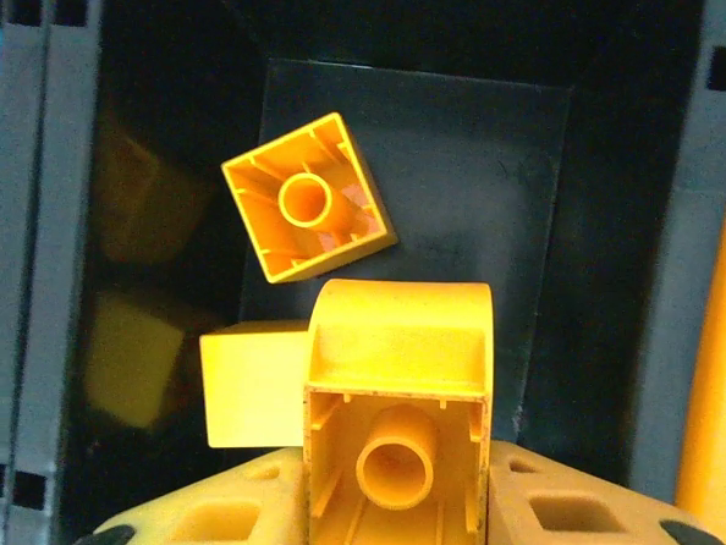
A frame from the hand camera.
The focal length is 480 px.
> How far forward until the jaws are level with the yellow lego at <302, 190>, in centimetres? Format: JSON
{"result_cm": 5.5}
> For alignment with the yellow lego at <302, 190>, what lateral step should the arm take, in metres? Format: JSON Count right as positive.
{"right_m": -0.023}
